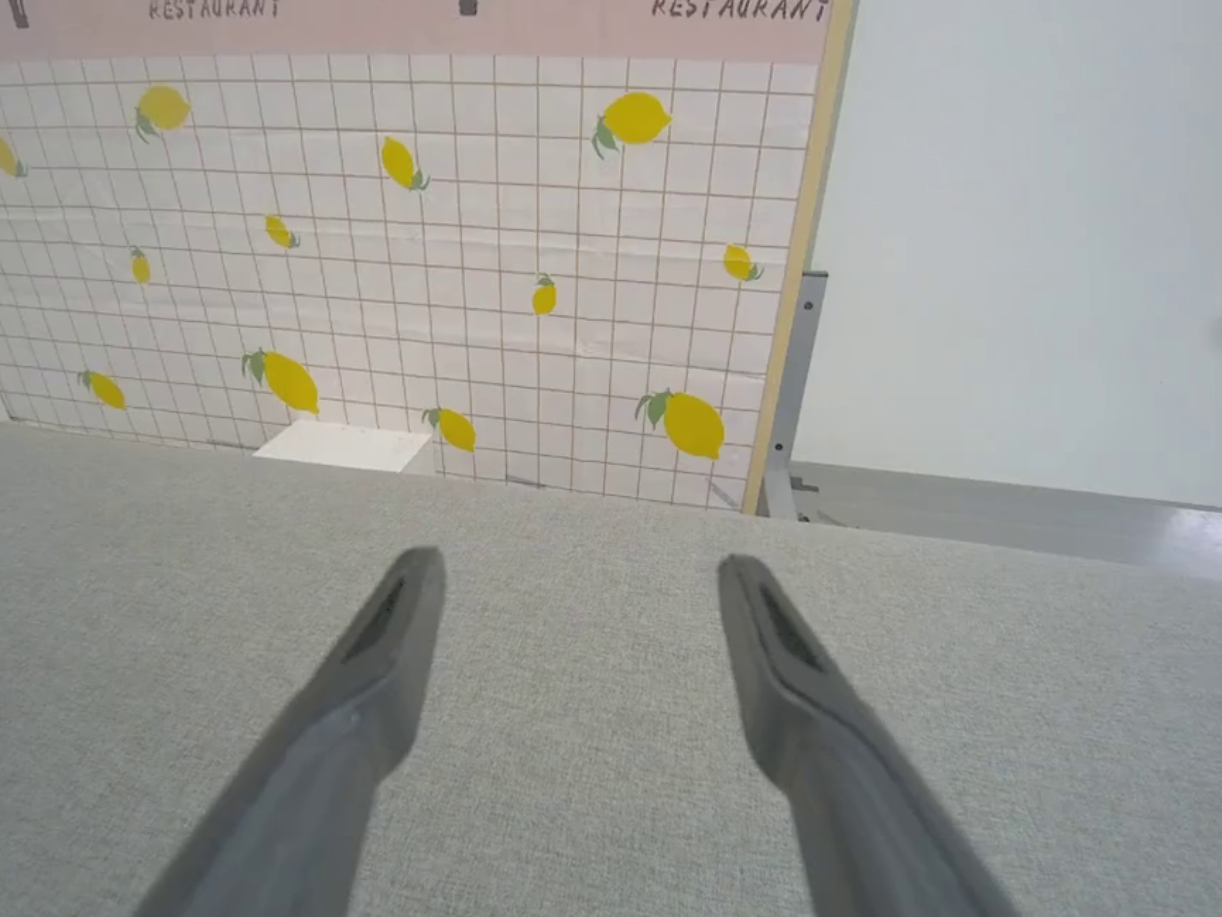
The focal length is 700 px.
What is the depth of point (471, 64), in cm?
77.0
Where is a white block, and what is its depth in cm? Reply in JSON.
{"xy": [312, 442], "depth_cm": 101.1}
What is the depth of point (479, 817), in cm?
24.3
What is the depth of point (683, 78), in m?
0.732
